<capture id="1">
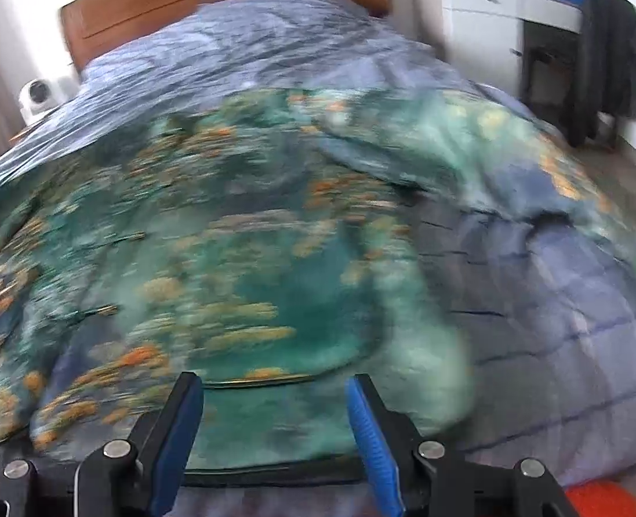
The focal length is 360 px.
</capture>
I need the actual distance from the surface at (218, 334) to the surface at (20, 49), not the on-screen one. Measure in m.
about 2.658 metres
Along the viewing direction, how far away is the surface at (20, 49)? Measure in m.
about 1.416 metres
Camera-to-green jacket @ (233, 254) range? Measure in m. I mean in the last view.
about 0.271 metres
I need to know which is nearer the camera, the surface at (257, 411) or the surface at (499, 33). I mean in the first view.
the surface at (257, 411)
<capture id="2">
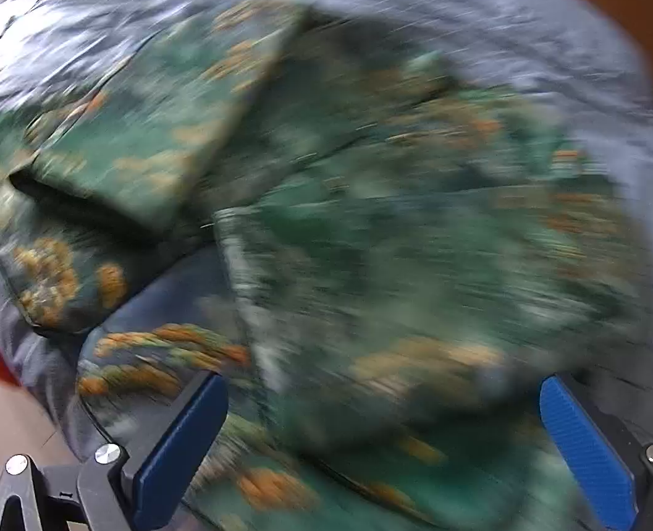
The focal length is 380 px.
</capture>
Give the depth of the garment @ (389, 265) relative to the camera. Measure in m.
about 0.218 metres
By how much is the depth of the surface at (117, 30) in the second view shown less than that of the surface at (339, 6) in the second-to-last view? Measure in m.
0.896 metres
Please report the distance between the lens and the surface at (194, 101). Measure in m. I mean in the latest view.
about 0.276 metres
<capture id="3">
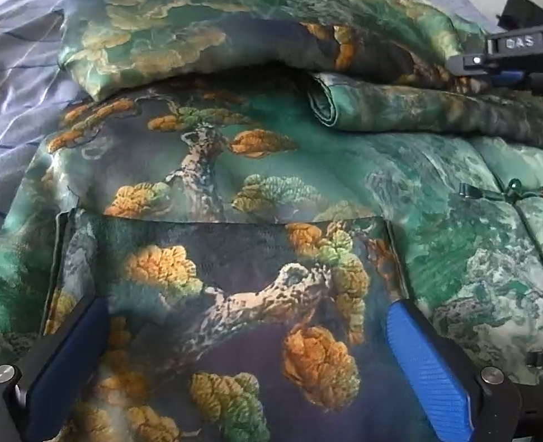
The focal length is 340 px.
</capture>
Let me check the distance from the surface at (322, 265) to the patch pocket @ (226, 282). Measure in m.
about 0.034 metres
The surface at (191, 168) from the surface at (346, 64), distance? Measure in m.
about 0.123 metres
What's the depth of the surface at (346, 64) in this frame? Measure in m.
about 0.194 metres
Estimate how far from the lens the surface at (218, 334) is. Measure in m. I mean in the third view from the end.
about 0.214 metres
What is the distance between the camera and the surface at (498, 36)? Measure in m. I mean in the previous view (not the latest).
about 0.787 metres
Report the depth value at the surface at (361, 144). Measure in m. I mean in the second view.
about 0.327 metres
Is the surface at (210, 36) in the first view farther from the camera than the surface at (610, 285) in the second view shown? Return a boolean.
true
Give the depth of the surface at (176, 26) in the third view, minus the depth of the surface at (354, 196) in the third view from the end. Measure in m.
-0.159 metres
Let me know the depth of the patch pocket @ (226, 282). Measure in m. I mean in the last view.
about 0.111 metres
